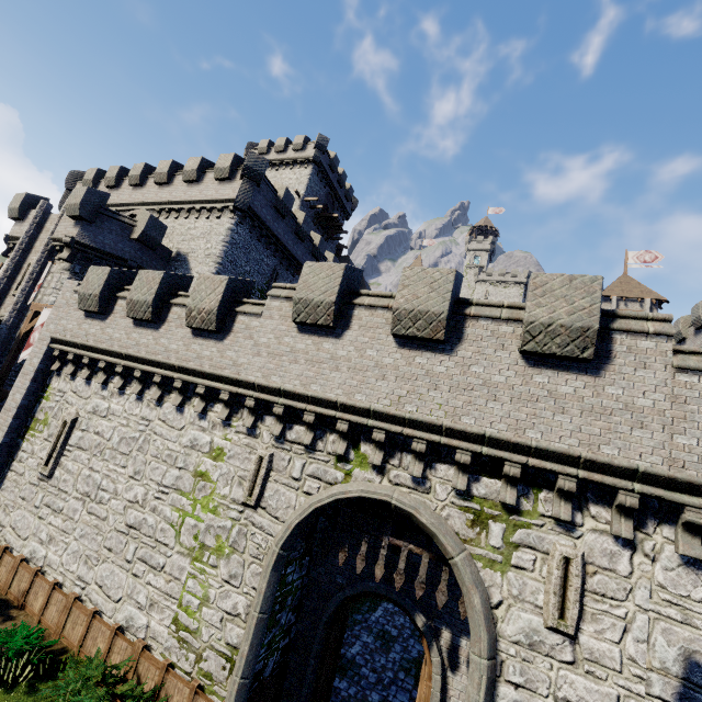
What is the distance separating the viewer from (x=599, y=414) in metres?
7.04

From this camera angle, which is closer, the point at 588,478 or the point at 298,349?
the point at 588,478

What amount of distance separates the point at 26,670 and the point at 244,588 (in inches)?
196

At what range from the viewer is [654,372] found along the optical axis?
6.95 m

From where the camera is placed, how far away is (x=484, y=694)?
257 inches

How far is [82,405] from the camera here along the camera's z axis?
13.2 metres

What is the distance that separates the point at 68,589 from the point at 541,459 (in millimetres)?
14107

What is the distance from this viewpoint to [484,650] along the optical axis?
6719 millimetres

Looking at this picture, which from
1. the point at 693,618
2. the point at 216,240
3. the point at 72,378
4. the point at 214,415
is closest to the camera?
the point at 693,618

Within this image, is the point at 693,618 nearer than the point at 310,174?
Yes

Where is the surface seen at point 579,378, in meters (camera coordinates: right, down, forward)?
(4.79, 0.59, 7.36)

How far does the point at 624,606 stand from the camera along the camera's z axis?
252 inches

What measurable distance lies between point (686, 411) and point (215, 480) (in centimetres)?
1120

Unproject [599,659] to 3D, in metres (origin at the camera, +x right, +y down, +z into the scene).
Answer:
(4.46, 5.55, 6.30)

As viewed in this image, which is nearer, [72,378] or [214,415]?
[214,415]

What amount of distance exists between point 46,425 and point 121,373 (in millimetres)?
4244

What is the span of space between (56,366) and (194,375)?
24.9 ft

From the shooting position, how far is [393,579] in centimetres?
1007

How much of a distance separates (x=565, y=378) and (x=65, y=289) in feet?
62.2

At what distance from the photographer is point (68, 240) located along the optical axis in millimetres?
20250

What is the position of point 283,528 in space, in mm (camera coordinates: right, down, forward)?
(-1710, 4491, 8898)

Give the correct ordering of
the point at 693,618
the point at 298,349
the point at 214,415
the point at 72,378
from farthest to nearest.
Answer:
the point at 72,378, the point at 214,415, the point at 298,349, the point at 693,618

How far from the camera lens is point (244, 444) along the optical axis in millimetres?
10242
